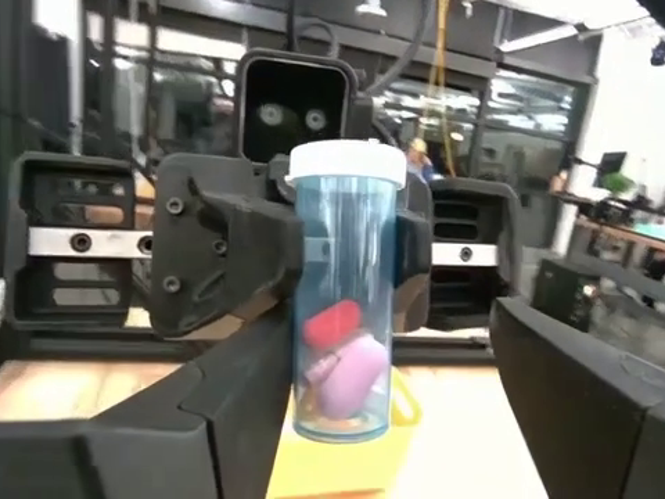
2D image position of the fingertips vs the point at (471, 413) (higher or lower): higher
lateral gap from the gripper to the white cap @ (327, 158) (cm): left: 1.7
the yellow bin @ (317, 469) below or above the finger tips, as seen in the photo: below
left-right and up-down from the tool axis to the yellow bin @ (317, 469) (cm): left: 4.9 and down: 26.9
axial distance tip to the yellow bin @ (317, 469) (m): 0.209
